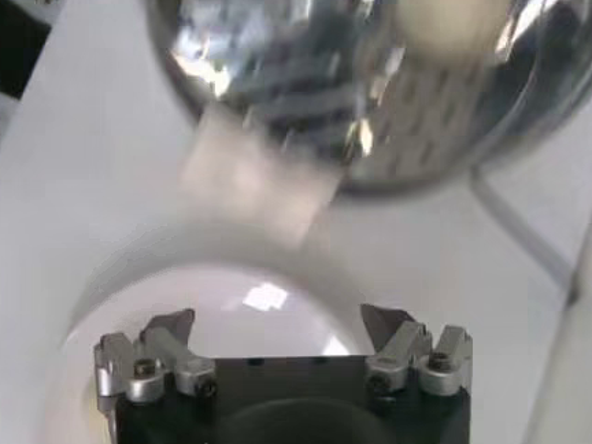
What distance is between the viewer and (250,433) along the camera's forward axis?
0.409 feet

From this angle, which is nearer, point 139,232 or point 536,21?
point 536,21

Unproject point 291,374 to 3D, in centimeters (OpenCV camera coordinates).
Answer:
(-0.2, 5.4, 15.9)

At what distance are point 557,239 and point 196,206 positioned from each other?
0.381 meters

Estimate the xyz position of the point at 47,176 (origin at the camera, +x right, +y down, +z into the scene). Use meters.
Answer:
(-0.244, -0.045, 0.427)

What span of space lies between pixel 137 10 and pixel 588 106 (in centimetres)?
49.5

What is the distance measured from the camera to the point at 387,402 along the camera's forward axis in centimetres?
14.7

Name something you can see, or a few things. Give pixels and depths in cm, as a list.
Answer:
- plate (224, 291): 42.8 cm
- steamer (374, 56): 31.1 cm

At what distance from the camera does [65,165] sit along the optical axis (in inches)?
16.92

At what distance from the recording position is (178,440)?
0.124 meters

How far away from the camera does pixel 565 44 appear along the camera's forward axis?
0.905 feet

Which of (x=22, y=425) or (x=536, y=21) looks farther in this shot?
(x=22, y=425)

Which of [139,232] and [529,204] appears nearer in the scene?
[139,232]

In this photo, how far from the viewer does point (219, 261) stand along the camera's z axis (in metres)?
0.443

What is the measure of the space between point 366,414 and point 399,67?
245mm

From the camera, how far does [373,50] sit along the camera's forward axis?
310 millimetres

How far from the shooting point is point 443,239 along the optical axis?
47.8 cm

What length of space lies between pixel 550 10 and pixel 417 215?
23.1cm
